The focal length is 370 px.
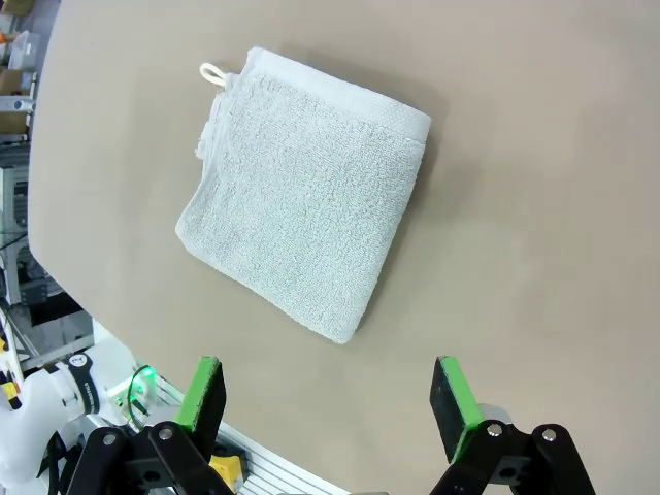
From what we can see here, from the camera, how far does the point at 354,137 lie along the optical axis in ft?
0.715

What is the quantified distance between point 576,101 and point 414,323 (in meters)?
0.191

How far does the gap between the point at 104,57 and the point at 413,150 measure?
44.1 cm

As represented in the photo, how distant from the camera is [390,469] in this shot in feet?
0.969

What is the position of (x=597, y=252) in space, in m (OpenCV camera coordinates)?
(0.170, -0.002, 0.198)

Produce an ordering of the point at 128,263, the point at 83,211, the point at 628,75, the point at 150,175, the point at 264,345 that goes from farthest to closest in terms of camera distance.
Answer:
the point at 83,211
the point at 128,263
the point at 150,175
the point at 264,345
the point at 628,75

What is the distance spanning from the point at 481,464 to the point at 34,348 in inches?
88.91

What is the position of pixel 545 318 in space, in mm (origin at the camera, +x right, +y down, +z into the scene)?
(142, 42, 220)

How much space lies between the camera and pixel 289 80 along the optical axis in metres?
0.238

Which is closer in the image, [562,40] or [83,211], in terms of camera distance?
[562,40]

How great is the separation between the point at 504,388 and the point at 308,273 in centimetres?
16.6

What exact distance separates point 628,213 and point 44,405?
2.657ft

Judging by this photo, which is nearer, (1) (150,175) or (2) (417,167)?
(2) (417,167)

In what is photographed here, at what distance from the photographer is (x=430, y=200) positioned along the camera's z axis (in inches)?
9.55

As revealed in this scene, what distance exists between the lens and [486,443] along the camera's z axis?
0.081m

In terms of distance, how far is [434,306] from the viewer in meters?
0.255

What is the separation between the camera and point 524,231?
218 mm

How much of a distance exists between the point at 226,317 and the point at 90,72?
1.316ft

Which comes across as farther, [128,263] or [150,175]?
[128,263]

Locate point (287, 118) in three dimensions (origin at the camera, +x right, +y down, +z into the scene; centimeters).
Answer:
(-3.1, -9.3, 24.0)

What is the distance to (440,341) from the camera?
0.256 meters

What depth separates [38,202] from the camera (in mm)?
535

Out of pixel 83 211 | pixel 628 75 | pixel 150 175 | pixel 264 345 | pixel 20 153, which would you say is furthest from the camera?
pixel 20 153
